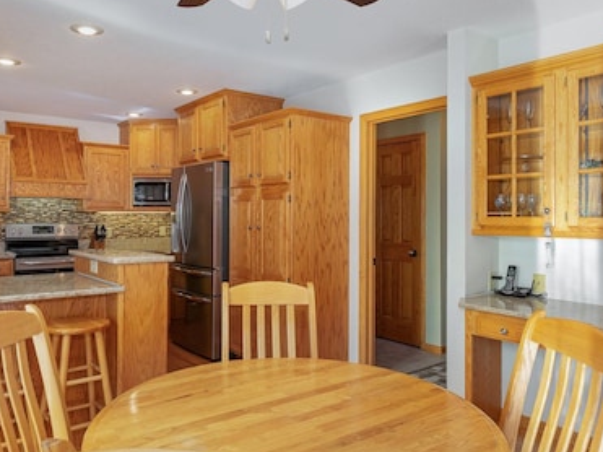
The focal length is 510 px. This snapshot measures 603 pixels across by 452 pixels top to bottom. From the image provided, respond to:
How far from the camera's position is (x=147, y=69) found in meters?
3.69

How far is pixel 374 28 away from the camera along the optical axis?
2.96m

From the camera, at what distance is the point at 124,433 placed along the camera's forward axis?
1.26 metres

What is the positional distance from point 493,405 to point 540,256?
0.92 metres

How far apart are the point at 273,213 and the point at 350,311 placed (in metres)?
0.97

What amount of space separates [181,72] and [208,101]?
2.31ft

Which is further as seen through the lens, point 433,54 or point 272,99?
point 272,99

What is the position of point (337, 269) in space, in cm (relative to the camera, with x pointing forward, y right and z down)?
(397, 26, 33)

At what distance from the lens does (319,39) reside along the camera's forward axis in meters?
3.14

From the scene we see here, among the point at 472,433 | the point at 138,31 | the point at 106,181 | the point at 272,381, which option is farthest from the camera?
the point at 106,181

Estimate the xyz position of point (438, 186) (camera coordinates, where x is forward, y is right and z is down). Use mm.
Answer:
(5063, 1309, -395)

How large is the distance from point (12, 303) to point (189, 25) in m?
1.82

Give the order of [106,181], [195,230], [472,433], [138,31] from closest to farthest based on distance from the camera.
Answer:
[472,433], [138,31], [195,230], [106,181]

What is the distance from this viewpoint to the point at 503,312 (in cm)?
271

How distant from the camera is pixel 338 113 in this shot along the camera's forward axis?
4157 mm

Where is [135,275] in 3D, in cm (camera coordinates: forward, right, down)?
(295, -99, 29)

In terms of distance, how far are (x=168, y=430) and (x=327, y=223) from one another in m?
2.73

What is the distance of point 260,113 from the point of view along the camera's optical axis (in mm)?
4536

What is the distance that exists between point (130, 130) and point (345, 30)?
10.9 ft

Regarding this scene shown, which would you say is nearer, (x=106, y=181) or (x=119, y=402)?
(x=119, y=402)

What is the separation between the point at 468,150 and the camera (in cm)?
304

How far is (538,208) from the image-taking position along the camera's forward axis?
113 inches

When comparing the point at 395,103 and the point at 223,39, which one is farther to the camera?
the point at 395,103
